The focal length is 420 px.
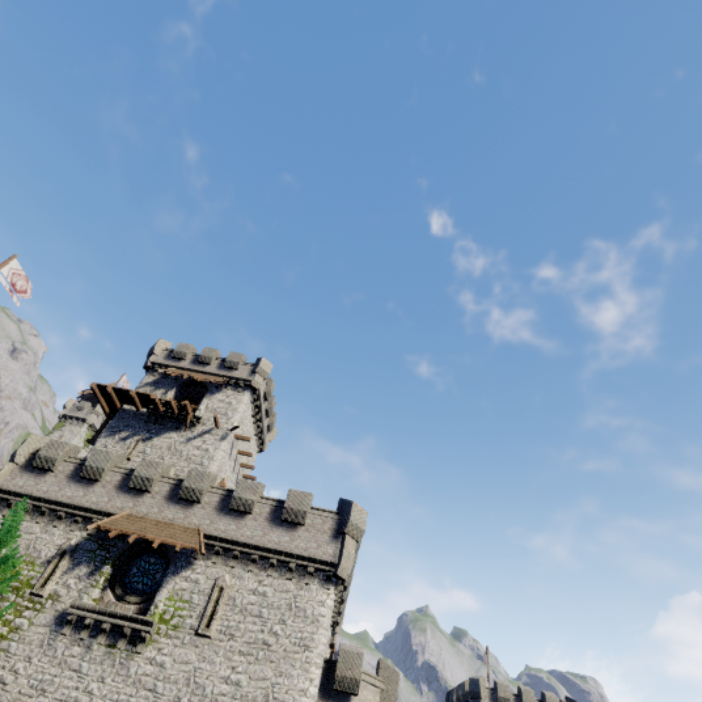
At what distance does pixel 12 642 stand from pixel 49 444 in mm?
10379

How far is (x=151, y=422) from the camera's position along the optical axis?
33.7 meters

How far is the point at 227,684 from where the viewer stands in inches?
685

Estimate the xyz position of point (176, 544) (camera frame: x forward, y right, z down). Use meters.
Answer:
(20.76, -9.05, 10.08)

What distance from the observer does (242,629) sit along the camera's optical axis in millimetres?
18984

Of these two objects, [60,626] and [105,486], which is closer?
[60,626]

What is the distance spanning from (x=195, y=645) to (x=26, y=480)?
545 inches

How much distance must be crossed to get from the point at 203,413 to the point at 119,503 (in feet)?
41.6

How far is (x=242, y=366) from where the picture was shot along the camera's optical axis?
127 ft

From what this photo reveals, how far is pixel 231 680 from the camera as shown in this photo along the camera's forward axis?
1749cm

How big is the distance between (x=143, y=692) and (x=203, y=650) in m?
2.70

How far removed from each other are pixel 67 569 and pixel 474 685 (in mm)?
43784

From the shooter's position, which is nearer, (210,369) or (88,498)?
(88,498)

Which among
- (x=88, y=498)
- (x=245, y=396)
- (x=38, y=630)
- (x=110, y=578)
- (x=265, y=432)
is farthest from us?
(x=265, y=432)

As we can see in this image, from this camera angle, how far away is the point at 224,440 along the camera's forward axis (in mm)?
33058

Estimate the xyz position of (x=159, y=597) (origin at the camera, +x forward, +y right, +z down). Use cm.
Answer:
(1947, -939, 1215)

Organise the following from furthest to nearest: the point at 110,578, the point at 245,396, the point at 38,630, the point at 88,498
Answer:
the point at 245,396 > the point at 88,498 > the point at 110,578 > the point at 38,630

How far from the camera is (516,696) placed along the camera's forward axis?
43.1 metres

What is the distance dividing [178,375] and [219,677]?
2483cm

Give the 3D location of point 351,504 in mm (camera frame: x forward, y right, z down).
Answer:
(23157, -21, 8841)

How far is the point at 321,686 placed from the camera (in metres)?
20.9

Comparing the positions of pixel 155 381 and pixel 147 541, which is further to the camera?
pixel 155 381

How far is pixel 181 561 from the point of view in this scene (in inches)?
826
